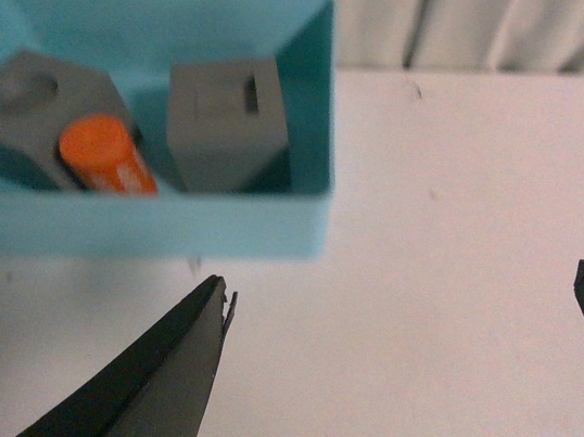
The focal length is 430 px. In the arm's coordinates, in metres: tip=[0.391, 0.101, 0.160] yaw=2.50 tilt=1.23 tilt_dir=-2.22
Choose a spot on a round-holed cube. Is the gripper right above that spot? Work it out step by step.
Round-holed cube: pixel (38, 116)
Spot straight below the gripper: below the picture
Offset right in the picture: about -0.248 m
Offset up in the picture: about 0.207 m
Picture right, in the arm's axes = (cos(yaw), sin(yaw)) = (cos(2.50), sin(2.50)) = (-0.801, 0.598)
Picture up, in the arm's axes = (-sin(yaw), cos(yaw)) = (-0.598, -0.801)
Move = offset right * picture right + offset up * picture up = -0.248 * (-0.801, 0.598) + 0.207 * (-0.598, -0.801) = (0.075, -0.314) m
Target = tip + move = (0.391, 0.101) + (0.075, -0.314) = (0.466, -0.213) m
Length of the move = sqrt(0.075^2 + (-0.314)^2) = 0.323 m
Lined up (within 0.02 m)? 0.323 >= 0.02, so no
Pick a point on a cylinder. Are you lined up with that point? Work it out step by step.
Cylinder: pixel (103, 158)
Spot straight below the gripper: below the picture
Offset right in the picture: about -0.184 m
Offset up in the picture: about 0.167 m
Picture right, in the arm's axes = (cos(yaw), sin(yaw)) = (cos(2.50), sin(2.50)) = (-0.801, 0.598)
Picture up, in the arm's axes = (-sin(yaw), cos(yaw)) = (-0.598, -0.801)
Move = offset right * picture right + offset up * picture up = -0.184 * (-0.801, 0.598) + 0.167 * (-0.598, -0.801) = (0.048, -0.244) m
Target = tip + move = (0.391, 0.101) + (0.048, -0.244) = (0.439, -0.143) m
Length of the move = sqrt(0.048^2 + (-0.244)^2) = 0.249 m
Lined up (within 0.02 m)? 0.249 >= 0.02, so no
